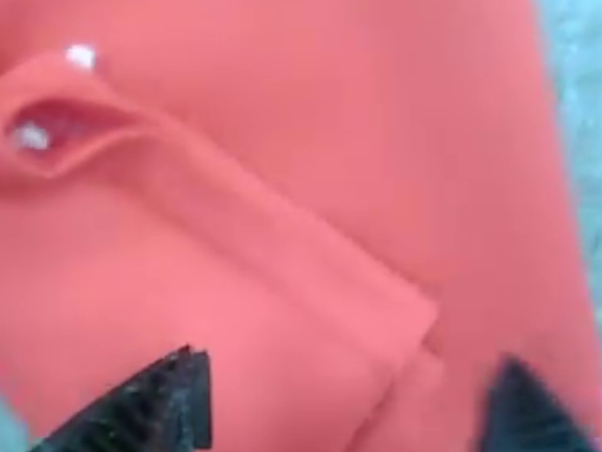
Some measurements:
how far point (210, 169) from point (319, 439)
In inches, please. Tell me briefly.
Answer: I get 2.8 inches.
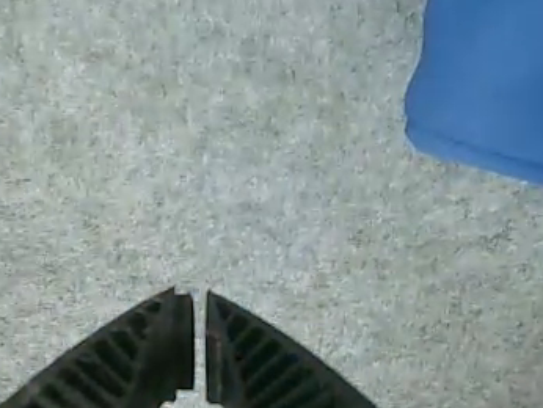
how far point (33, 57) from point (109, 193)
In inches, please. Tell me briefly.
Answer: I get 1.8 inches.
